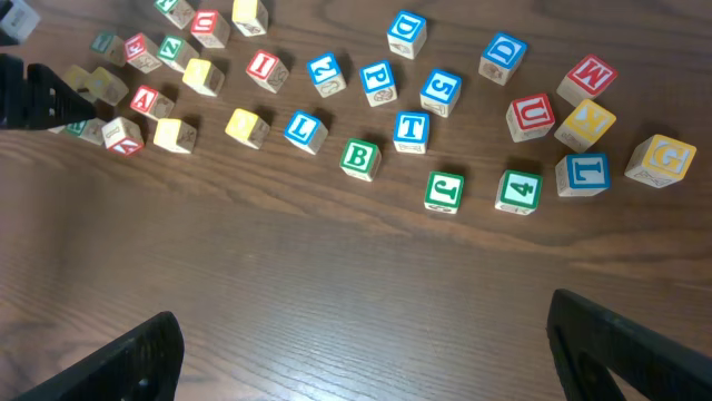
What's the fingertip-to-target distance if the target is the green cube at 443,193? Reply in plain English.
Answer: Straight-line range from the fingertips to the green cube at 443,193: 0.242 m.
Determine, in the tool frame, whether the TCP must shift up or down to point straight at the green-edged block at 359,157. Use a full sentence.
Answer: In the gripper frame, the vertical direction toward the green-edged block at 359,157 is down.
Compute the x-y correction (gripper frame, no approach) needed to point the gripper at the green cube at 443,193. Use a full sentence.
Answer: The alignment correction needed for the green cube at 443,193 in gripper coordinates is 0.079 m to the right and 0.057 m down.
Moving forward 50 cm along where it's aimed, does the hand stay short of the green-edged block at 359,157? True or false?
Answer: False.
